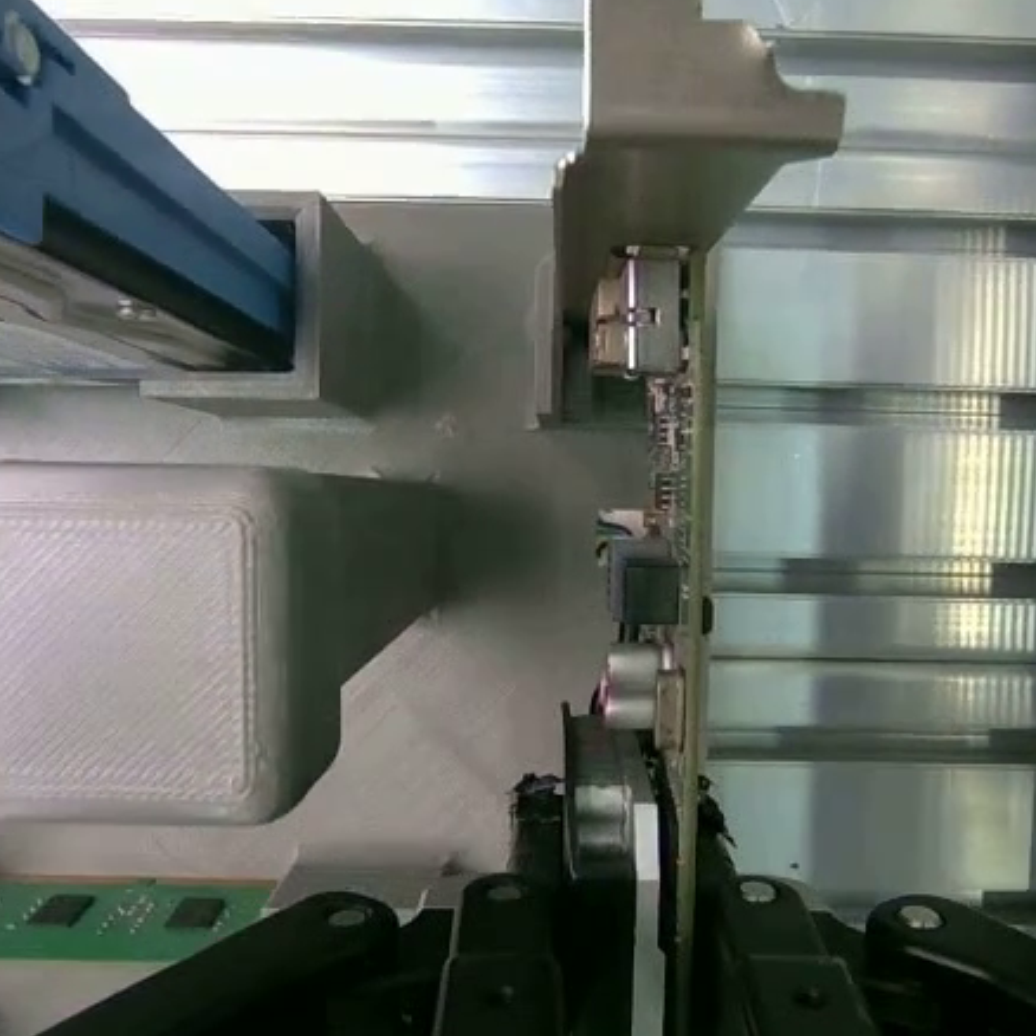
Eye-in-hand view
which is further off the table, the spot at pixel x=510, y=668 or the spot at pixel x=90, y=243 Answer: the spot at pixel x=90, y=243
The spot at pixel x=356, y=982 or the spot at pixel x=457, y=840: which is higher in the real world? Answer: the spot at pixel x=356, y=982
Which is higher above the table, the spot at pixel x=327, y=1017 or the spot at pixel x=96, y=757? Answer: the spot at pixel x=96, y=757
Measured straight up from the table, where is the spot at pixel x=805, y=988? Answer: 5.0 in
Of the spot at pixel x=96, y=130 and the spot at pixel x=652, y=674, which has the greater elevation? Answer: the spot at pixel x=96, y=130
